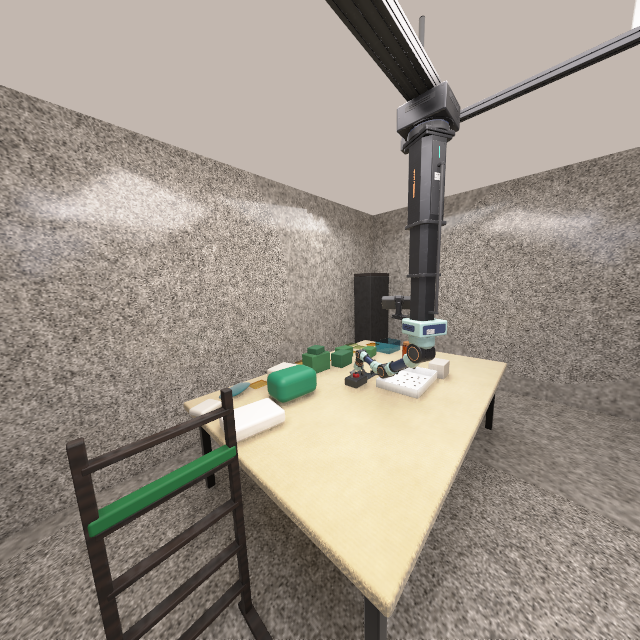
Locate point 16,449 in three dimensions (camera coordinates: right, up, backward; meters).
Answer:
(-1.993, -0.850, -1.547)

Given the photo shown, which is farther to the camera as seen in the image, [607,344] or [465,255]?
[465,255]

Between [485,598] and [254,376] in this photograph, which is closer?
[485,598]

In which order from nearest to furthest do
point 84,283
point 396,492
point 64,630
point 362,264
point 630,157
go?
point 396,492 < point 64,630 < point 84,283 < point 630,157 < point 362,264

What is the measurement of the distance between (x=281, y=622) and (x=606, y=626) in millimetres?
1477

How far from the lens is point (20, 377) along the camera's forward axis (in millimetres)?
1535

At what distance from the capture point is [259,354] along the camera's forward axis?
2.83 metres

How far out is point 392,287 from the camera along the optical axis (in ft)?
14.00

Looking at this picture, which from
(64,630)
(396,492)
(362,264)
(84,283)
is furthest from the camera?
(362,264)

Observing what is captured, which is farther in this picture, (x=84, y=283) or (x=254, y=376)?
(x=254, y=376)

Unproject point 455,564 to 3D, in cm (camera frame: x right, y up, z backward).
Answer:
(75.6, -136.5, -131.5)

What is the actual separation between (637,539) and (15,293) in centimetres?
410.6

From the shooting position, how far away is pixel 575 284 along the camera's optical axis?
8.911 feet

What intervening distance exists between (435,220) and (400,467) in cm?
118.2

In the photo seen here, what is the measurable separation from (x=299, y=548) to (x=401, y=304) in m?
1.60

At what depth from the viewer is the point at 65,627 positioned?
111.8 cm

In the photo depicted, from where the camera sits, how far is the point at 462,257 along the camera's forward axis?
3.46m

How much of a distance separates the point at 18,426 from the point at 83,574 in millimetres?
1002

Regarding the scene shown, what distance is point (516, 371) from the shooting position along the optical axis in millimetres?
3193

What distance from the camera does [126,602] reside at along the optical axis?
1201 millimetres

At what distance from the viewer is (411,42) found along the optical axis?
33.47 inches

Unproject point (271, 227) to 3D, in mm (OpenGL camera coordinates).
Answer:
(-578, 1103, -2809)

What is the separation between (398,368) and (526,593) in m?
1.24
